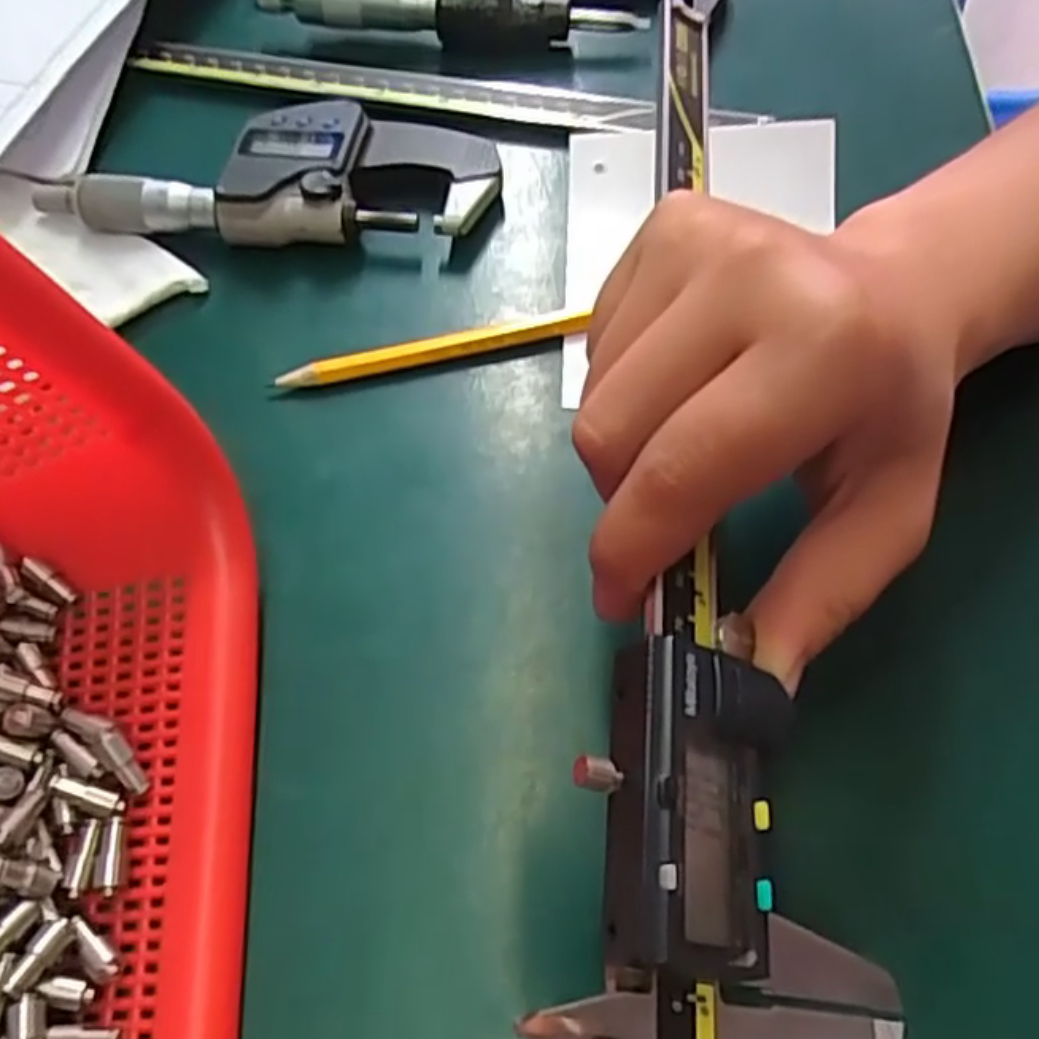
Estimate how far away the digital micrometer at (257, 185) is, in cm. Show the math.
Opposite edges: (33, 193), (501, 170)
Real size: about 16.5 cm
Size in the image = sqrt((501 - 33)^2 + (193 - 170)^2) = 469 px
Focal length: about 910 px
Depth = focal length * real size / size in the image = 910 * 16.5 / 469 = 32.0 cm
